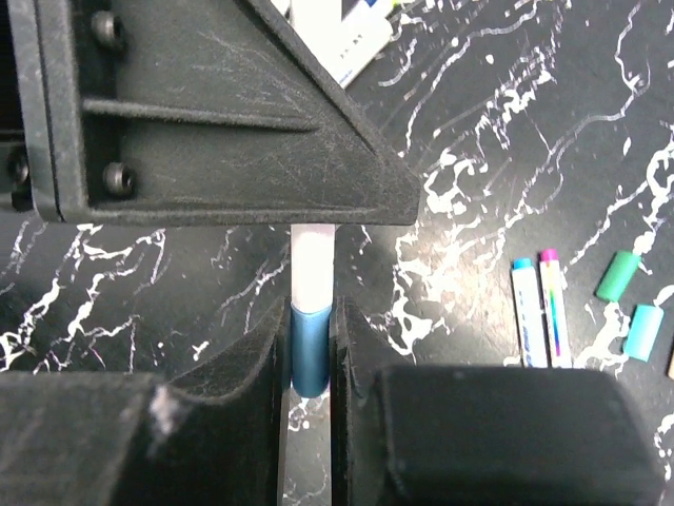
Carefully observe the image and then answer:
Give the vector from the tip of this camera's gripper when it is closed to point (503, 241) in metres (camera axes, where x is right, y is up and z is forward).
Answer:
(0.113, 0.026, 0.112)

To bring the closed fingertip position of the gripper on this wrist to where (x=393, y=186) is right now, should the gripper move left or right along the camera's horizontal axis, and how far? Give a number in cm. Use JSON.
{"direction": "right", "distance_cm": 2.2}

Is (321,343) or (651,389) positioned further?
(651,389)

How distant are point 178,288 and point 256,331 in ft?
0.715

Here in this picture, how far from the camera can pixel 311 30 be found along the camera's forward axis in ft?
0.326

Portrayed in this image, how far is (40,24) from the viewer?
7.2 centimetres

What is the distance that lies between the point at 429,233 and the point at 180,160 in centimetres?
20.0

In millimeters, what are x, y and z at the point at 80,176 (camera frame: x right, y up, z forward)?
(-51, 16, 81)

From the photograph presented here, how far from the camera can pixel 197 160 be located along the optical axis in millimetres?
97

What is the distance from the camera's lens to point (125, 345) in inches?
11.99

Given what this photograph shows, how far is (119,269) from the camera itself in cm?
31.2

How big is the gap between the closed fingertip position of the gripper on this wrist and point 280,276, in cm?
14.1

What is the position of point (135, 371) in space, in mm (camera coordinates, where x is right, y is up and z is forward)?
(-148, -84, 301)

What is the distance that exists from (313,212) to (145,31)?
0.053 m

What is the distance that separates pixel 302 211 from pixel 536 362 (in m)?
0.199

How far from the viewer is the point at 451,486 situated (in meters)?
0.029

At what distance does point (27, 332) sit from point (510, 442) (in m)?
0.391

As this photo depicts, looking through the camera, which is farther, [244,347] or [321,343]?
[321,343]

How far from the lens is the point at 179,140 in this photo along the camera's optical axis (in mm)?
95

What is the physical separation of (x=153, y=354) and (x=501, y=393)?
31.0 cm

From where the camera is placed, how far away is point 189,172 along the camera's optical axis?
0.097 m

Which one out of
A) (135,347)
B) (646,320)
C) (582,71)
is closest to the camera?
(646,320)

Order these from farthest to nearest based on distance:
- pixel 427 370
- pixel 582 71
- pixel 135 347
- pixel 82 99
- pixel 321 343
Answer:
pixel 135 347 > pixel 582 71 > pixel 321 343 > pixel 82 99 > pixel 427 370

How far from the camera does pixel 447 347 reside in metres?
0.261

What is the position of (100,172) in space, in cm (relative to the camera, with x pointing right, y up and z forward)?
(-4.9, 1.8, 8.5)

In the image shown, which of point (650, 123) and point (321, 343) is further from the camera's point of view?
point (650, 123)

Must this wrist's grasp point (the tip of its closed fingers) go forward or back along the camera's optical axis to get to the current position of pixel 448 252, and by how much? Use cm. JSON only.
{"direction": "forward", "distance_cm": 11.8}
